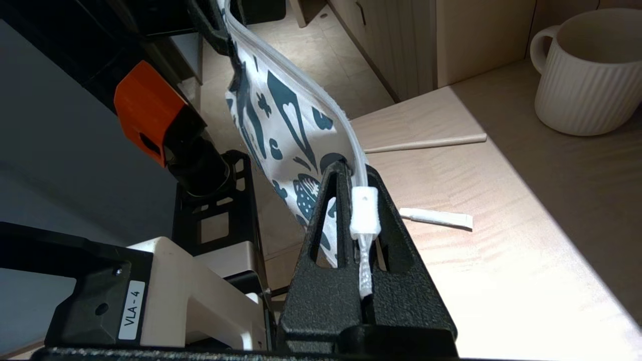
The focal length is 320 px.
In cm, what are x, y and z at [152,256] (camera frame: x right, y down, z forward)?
(-13.6, 6.0, 25.9)

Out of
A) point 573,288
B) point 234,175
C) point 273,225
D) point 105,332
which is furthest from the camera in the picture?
point 273,225

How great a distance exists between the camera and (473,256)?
1.053ft

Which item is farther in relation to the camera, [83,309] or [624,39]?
[624,39]

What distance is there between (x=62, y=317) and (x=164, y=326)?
0.07 m

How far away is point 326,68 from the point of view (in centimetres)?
189.9

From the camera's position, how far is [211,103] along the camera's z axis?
2.03 m

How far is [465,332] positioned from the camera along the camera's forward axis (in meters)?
0.28

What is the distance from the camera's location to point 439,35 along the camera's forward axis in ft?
1.33

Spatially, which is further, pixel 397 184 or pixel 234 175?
pixel 234 175

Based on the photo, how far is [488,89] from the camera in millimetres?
443

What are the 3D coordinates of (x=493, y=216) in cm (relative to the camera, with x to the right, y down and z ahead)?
(18.0, 3.7, 33.9)

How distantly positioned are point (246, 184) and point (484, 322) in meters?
0.46

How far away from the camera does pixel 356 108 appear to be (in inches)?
62.91

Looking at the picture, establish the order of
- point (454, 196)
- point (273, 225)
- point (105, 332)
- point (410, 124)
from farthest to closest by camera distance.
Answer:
point (273, 225) > point (410, 124) > point (454, 196) > point (105, 332)

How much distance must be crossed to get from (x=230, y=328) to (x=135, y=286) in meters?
0.17

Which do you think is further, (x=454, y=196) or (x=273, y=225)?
(x=273, y=225)

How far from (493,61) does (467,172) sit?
18.7 cm

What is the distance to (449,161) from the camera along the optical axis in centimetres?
39.3

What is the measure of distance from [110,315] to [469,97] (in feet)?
1.51

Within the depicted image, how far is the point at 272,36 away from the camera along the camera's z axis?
240.8 cm

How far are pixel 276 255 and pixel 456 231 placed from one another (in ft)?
3.29

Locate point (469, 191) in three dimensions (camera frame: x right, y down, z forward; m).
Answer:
(0.164, 0.011, 0.363)
